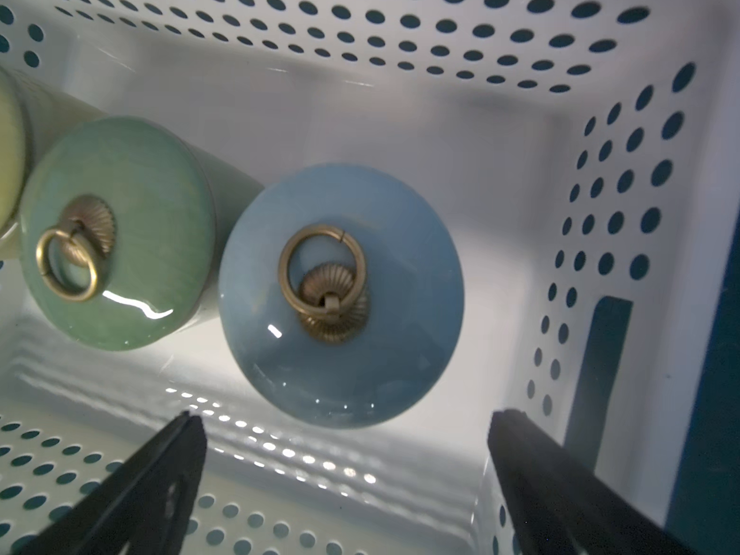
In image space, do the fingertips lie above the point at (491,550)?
Yes.
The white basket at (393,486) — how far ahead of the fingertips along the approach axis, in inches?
Approximately 1.9in.
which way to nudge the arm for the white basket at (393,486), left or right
Right.
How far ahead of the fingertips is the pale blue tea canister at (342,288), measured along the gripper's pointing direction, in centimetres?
Approximately 1.2cm.
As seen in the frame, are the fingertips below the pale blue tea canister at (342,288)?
Yes.
